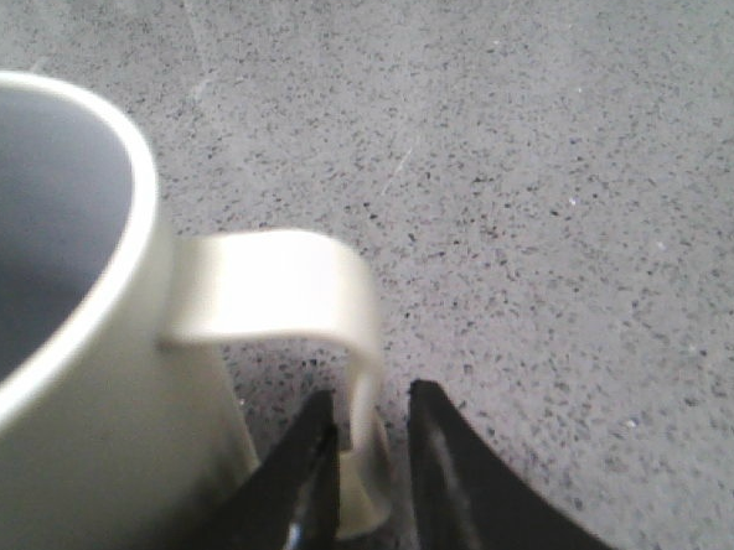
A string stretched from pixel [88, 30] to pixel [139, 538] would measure 31 cm.
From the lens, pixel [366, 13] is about 30 cm away.
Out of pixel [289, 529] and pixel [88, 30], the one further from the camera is pixel [88, 30].
